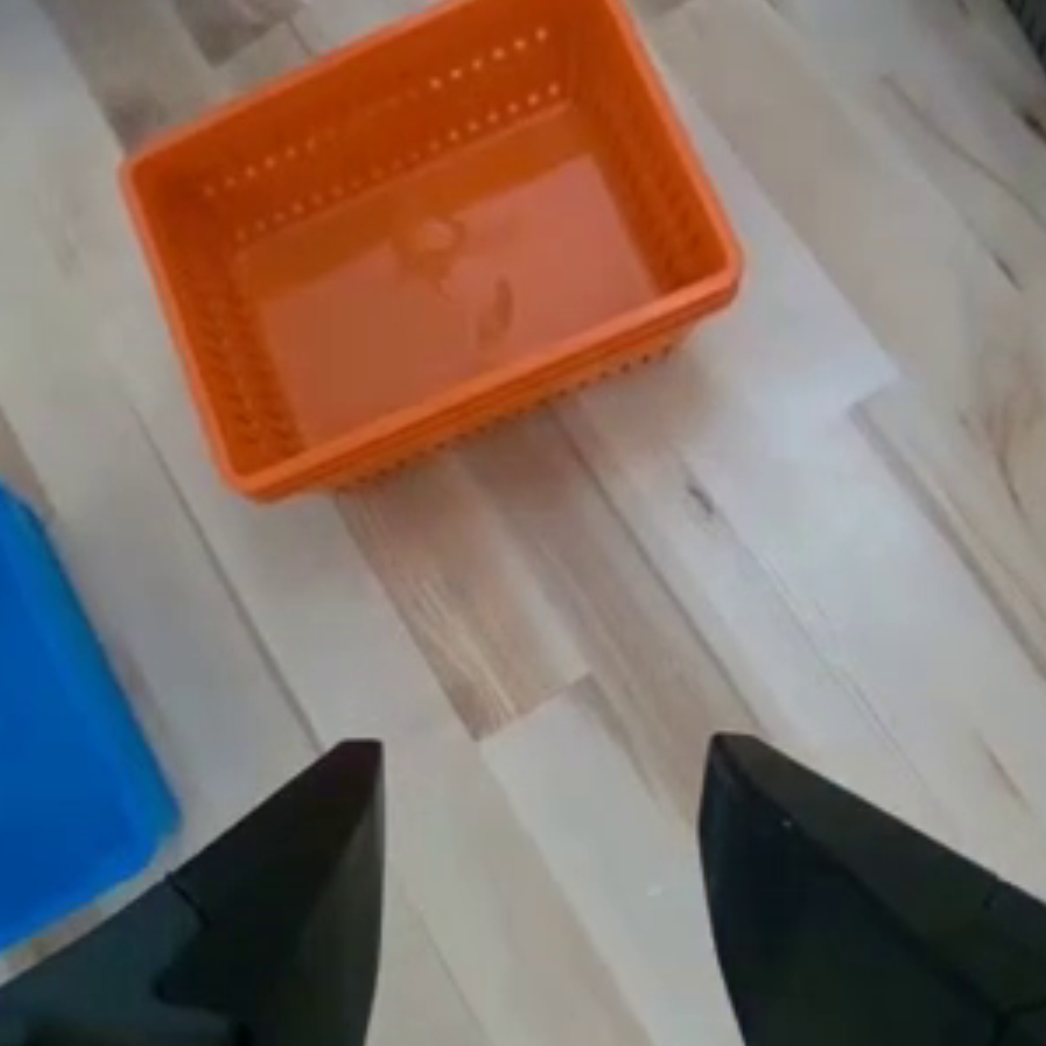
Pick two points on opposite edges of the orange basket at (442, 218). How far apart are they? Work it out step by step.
Real size: about 15.5 cm
Opposite edges: (177, 352), (678, 116)
Size in the image = sqrt((678 - 177)^2 + (352 - 116)^2) = 554 px
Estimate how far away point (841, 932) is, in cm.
7.4
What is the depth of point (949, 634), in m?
0.342
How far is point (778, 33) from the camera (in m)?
0.379
